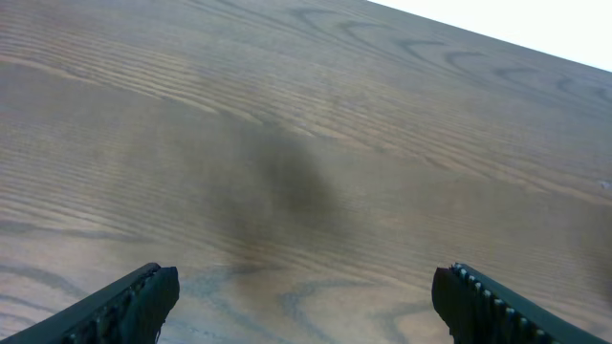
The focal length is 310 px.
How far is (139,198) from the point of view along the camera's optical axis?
1.144 ft

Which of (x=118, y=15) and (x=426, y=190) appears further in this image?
(x=118, y=15)

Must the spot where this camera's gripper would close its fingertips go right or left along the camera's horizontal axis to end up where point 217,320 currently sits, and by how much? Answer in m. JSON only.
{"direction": "left", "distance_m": 0.090}

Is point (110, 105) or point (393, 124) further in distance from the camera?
point (393, 124)

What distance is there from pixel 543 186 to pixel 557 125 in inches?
5.94

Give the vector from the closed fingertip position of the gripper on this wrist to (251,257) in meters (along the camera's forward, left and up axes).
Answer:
(0.248, 0.062, -0.060)

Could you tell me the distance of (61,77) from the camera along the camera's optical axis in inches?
15.71

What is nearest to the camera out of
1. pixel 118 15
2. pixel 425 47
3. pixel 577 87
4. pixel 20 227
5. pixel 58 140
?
pixel 20 227

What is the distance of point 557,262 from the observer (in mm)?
417

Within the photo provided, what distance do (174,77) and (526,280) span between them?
1.778 ft

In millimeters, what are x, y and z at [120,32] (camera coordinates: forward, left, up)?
(451, 276, 205)

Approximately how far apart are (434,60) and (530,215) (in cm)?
30.5

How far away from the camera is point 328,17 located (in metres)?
0.559

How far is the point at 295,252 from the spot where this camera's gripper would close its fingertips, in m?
0.267

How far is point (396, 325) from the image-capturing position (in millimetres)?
340

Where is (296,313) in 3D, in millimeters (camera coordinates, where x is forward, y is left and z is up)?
(326, 12, -149)

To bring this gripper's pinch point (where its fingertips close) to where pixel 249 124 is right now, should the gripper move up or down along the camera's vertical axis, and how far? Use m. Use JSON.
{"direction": "up", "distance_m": 0.098}

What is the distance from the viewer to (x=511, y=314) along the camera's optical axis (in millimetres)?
67

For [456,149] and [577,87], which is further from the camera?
[577,87]

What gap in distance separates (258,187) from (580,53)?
28.92 inches

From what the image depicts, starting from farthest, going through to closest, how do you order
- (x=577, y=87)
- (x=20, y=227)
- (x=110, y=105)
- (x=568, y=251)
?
(x=577, y=87)
(x=568, y=251)
(x=110, y=105)
(x=20, y=227)

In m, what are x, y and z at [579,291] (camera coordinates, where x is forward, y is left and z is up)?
(0.403, -0.356, -0.157)

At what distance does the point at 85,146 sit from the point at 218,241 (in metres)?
0.196

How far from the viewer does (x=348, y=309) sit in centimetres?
33.9

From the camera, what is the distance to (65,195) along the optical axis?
0.335 m

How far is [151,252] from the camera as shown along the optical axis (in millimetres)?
326

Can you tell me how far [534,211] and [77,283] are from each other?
1.891 ft
